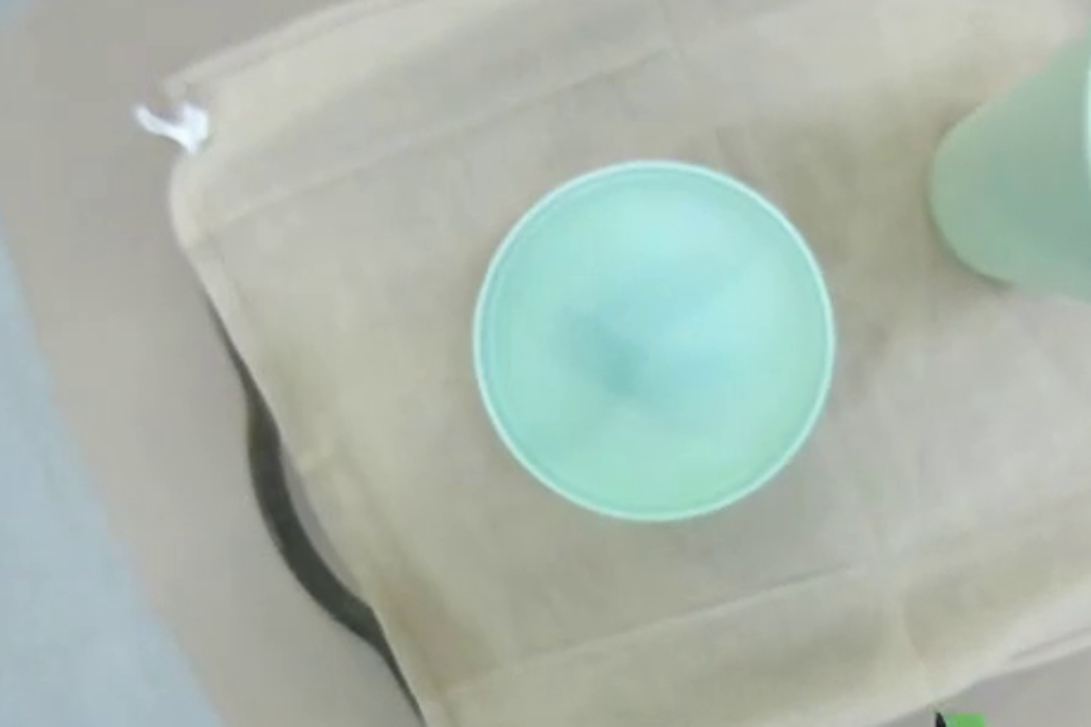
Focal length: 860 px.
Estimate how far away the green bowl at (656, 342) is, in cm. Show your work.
Physical span ~ 11.8 cm
Edge pixels: (653, 163), (653, 520)
Apparent span = 520 - 163 = 357 px
Depth = focal length * physical span / apparent span = 860 * 11.8 / 357 = 28.4 cm
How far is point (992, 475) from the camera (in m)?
0.312
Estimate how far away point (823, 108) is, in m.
0.293
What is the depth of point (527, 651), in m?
0.339
